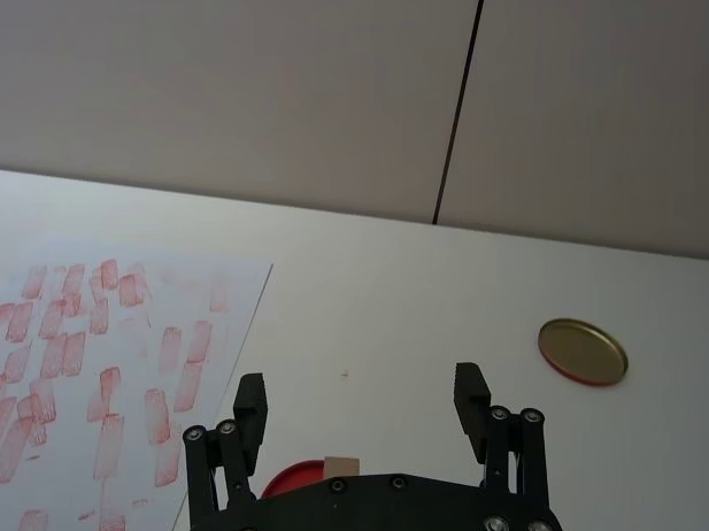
Kindly provide the distance between pixel (415, 370) and pixel (68, 406).
(A) 33.3 centimeters
(B) 23.0 centimeters
(C) 48.0 centimeters
(D) 69.4 centimeters
(B) 23.0 centimeters
Which one is more distant from the lens: pixel (238, 193) or pixel (415, 370)?
(A) pixel (415, 370)
(B) pixel (238, 193)
(B) pixel (238, 193)
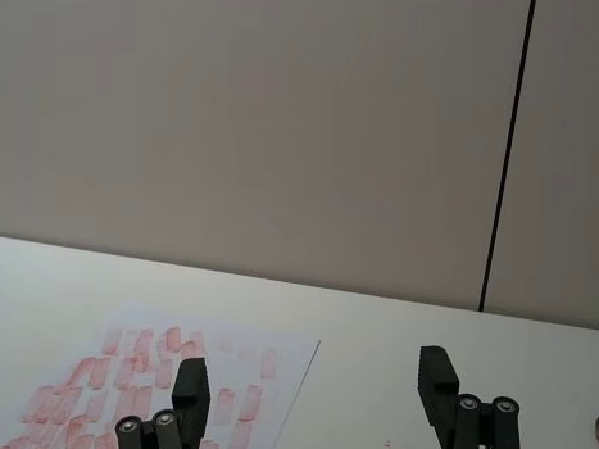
Kindly provide the distance between pixel (287, 217) and pixel (508, 72).
(A) 80.9 centimeters
(B) 25.1 centimeters
(C) 45.0 centimeters
(B) 25.1 centimeters
Which one is more distant from the lens: pixel (87, 412) or pixel (100, 189)?
(A) pixel (100, 189)
(B) pixel (87, 412)
(A) pixel (100, 189)
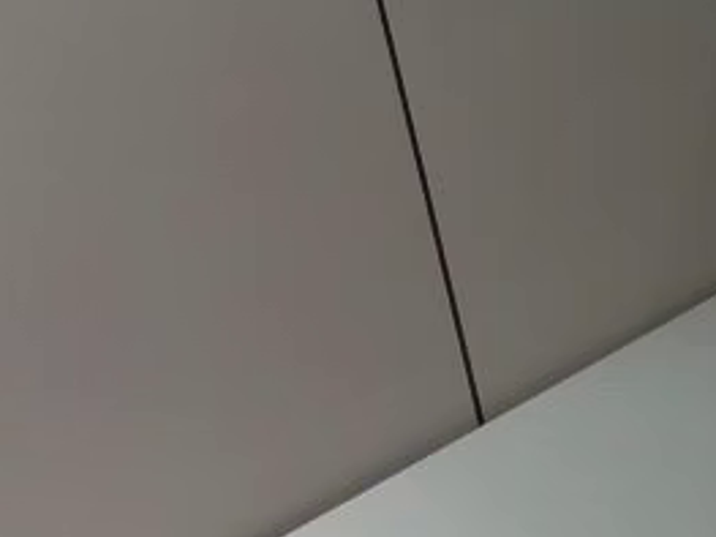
Kindly provide the distance between pixel (502, 80) and pixel (243, 99).
(A) 16.3 centimeters
(B) 32.3 centimeters
(C) 64.0 centimeters
(D) 126.7 centimeters
(A) 16.3 centimeters
